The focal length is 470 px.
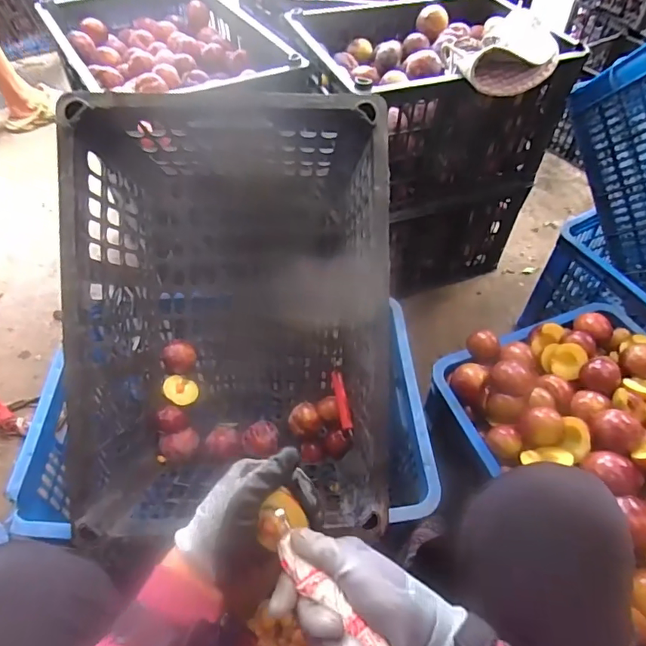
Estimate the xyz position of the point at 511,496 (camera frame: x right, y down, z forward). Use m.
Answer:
(0.196, 0.181, 0.490)

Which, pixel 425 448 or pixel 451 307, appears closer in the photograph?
pixel 425 448

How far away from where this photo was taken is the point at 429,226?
3.376ft

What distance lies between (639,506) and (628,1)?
1.791 meters

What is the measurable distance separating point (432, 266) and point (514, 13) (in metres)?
0.514

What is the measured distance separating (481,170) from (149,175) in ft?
2.193

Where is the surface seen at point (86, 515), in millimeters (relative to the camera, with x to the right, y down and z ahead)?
(-260, 211, 517)

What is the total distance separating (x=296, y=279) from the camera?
2.563 ft

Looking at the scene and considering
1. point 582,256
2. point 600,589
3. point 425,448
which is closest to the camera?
point 600,589

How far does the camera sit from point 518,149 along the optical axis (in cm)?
102.0

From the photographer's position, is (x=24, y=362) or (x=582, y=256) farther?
(x=24, y=362)

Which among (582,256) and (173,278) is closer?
(173,278)

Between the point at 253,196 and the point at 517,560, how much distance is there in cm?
61.3

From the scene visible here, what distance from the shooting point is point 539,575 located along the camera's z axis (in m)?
0.471

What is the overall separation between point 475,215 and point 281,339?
0.578 m

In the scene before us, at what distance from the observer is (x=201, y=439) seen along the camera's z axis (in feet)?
2.393

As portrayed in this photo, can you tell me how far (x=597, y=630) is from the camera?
0.446 meters

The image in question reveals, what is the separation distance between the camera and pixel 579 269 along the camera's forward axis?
937 millimetres

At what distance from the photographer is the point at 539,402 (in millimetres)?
652

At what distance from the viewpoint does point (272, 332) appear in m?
0.781

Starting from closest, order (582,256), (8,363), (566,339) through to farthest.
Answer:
(566,339), (582,256), (8,363)

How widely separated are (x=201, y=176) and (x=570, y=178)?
1.238 meters

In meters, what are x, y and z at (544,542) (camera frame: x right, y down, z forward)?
(0.223, 0.221, 0.473)
